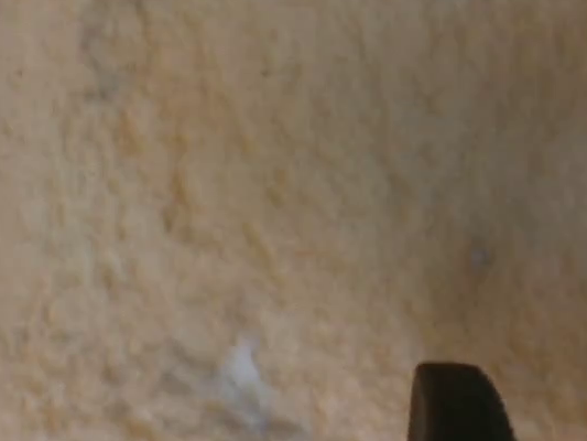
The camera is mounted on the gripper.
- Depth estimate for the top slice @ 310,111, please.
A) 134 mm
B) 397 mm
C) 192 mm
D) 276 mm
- A
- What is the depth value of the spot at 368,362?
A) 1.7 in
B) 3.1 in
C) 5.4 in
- C
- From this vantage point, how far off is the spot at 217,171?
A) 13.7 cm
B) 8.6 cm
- A
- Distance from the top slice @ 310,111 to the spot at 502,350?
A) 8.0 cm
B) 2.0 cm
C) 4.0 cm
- C
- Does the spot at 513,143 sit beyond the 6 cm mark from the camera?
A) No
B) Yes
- B
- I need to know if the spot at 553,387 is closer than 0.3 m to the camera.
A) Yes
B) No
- A
